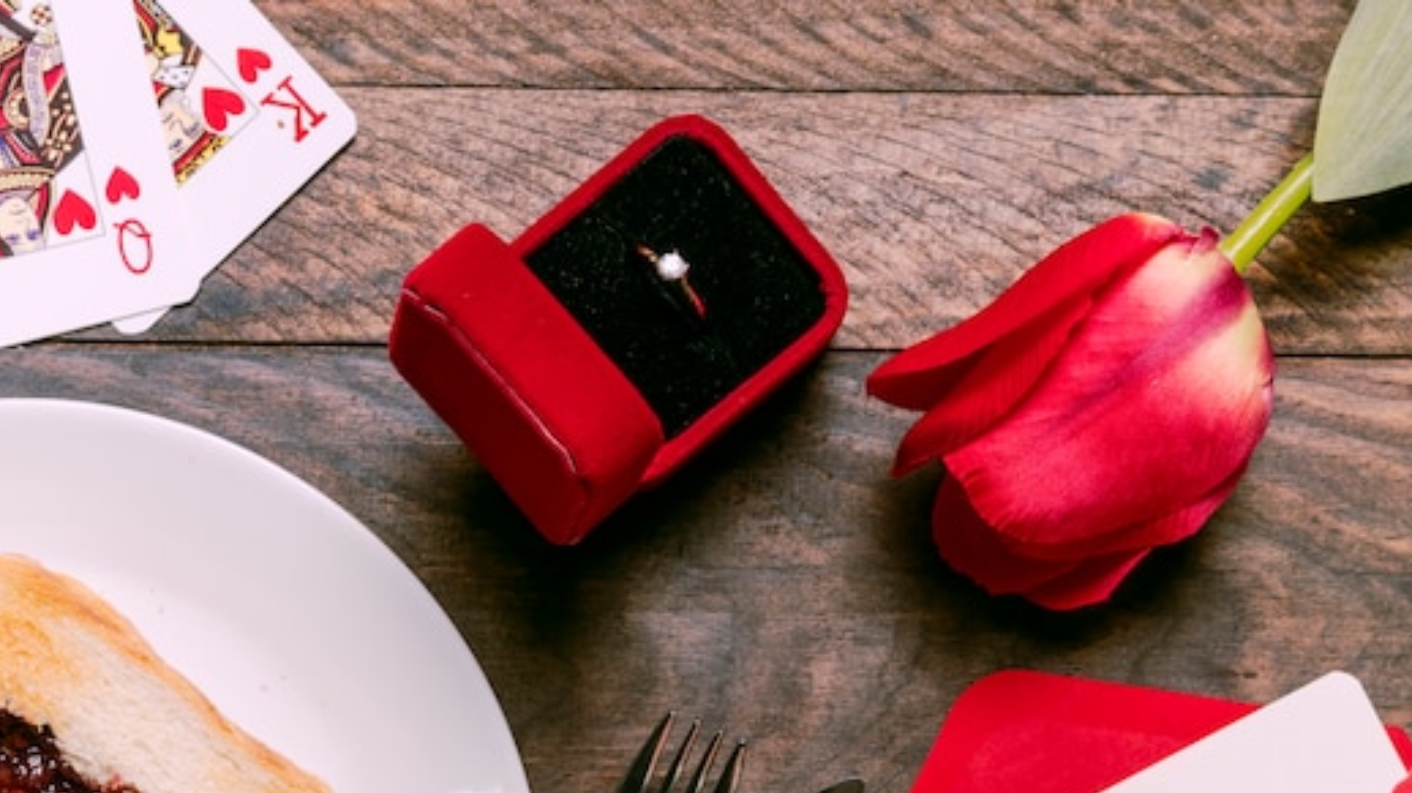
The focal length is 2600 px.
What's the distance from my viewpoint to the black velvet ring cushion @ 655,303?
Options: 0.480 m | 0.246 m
0.480 m
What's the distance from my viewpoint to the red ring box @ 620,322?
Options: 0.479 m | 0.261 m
0.479 m
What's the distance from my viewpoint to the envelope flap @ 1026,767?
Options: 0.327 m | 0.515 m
0.515 m
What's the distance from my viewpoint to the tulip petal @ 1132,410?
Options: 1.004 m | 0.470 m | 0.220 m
0.470 m
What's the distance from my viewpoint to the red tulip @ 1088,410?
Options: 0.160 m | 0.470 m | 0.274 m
0.470 m
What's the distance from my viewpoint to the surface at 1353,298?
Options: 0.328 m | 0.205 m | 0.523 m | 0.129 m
0.523 m
